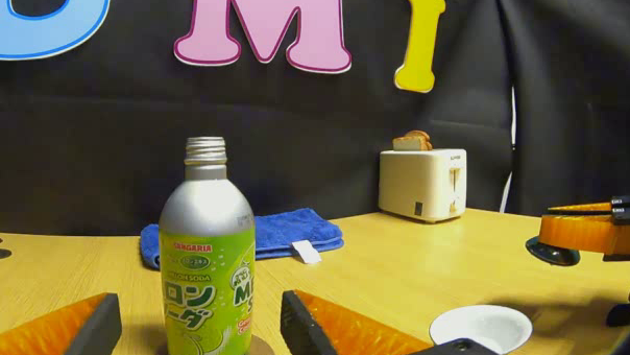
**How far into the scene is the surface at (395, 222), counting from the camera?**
It's roughly 69.1 centimetres from the lens.

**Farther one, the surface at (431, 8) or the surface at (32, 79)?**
Looks like the surface at (431, 8).

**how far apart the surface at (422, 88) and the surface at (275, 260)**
Straight line: 56.5 centimetres.

